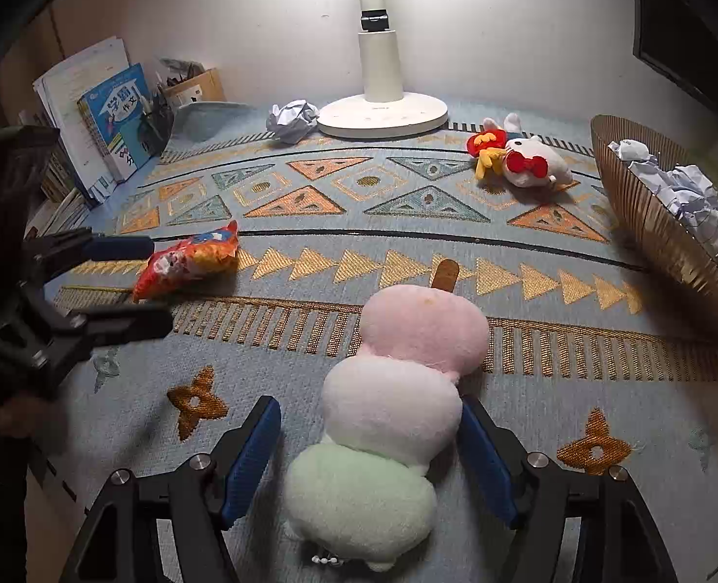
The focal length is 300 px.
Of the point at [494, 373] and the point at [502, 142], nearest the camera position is the point at [494, 373].
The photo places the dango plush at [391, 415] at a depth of 83 millimeters.
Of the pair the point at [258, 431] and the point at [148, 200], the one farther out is the point at [148, 200].
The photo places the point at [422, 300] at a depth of 109 millimeters.
